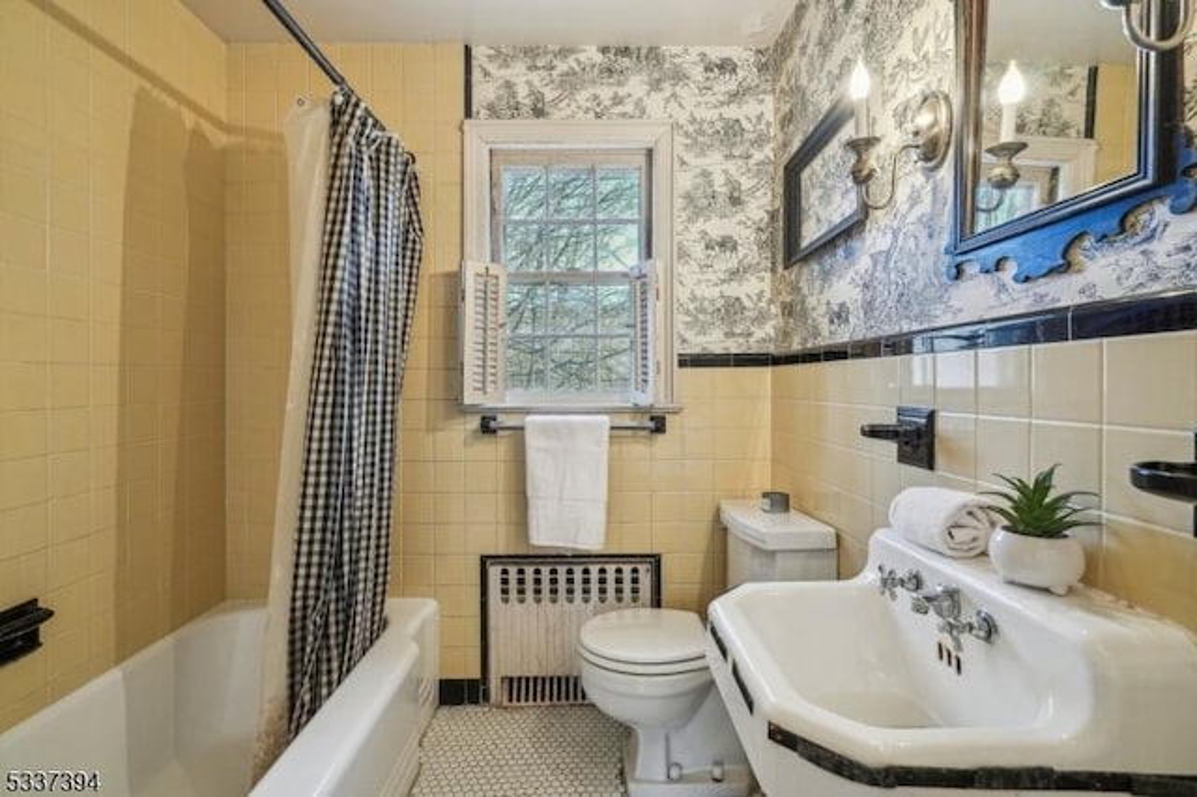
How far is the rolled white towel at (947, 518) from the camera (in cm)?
95.1
